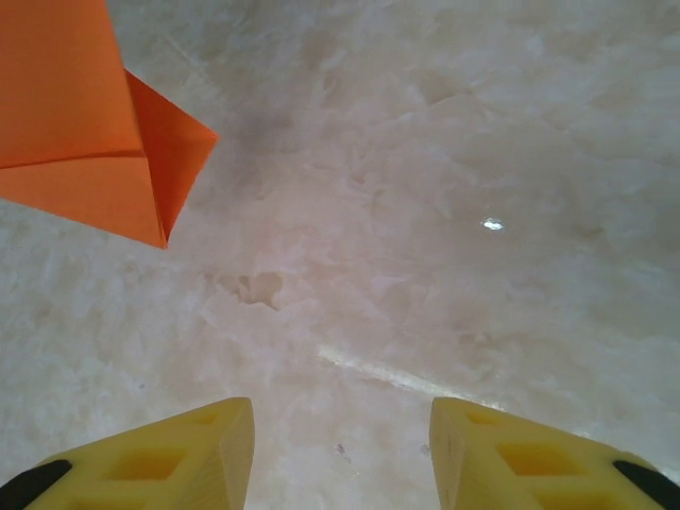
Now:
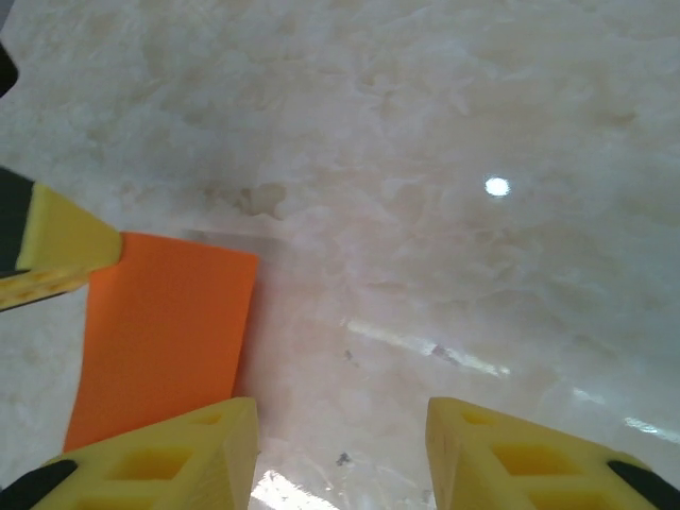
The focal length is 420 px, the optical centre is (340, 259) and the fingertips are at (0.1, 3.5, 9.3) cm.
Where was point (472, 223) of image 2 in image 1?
[456, 325]
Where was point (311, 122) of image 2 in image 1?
[306, 215]
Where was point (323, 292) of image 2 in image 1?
[317, 384]
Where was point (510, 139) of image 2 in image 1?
[490, 245]
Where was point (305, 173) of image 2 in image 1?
[300, 265]
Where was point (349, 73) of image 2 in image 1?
[341, 170]
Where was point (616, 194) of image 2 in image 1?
[588, 305]
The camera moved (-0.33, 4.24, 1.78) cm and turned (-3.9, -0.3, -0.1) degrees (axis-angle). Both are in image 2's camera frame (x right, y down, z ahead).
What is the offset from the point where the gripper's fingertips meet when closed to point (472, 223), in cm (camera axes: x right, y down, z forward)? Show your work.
In image 1: (456, 325)
Lens distortion: small
Without the rotation = (456, 325) rotated by (3.9, 0.3, 0.1) degrees = (457, 296)
Shift in y = 296 - 223 = 73 px
Pixels from centre = 296 - 259 = 37 px
Depth = (focal length × move down - pixels from centre × move ahead) / shift = (420 × 4.24 - 37 × 1.78) / 73 = (1780.8 - 65.86) / 73 = 1714.94 / 73 = 23.5 cm
Right of the camera = (x - centre x) × depth / focal length = (472 - 340) × 23.5 / 420 = 7.4 cm
Down from the camera = (y - centre y) × depth / focal length = (223 - 259) × 23.5 / 420 = -2.0 cm
Offset = (right, down, depth) - fingertips = (7.4, -2.0, 23.5) - (0.1, 3.5, 9.3) = (7.3, -5.5, 14.2) cm
Would the fingertips close on that exact spot? no
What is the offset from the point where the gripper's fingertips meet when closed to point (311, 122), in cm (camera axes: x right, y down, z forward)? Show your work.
In image 1: (306, 215)
Lens distortion: small
Without the rotation = (306, 215) rotated by (3.9, 0.3, 0.1) degrees = (308, 186)
Shift in y = 186 - 122 = 64 px
Pixels from centre = 186 - 259 = -73 px
Depth = (focal length × move down - pixels from centre × move ahead) / shift = (420 × 4.24 - (-73) × 1.78) / 64 = (1780.8 - (-129.94)) / 64 = 1910.74 / 64 = 29.9 cm
Right of the camera = (x - centre x) × depth / focal length = (311 - 340) × 29.9 / 420 = -2.1 cm
Down from the camera = (y - centre y) × depth / focal length = (122 - 259) × 29.9 / 420 = -9.8 cm
Offset = (right, down, depth) - fingertips = (-2.1, -9.8, 29.9) - (0.1, 3.5, 9.3) = (-2.2, -13.3, 20.6) cm
Would the fingertips close on that exact spot? no
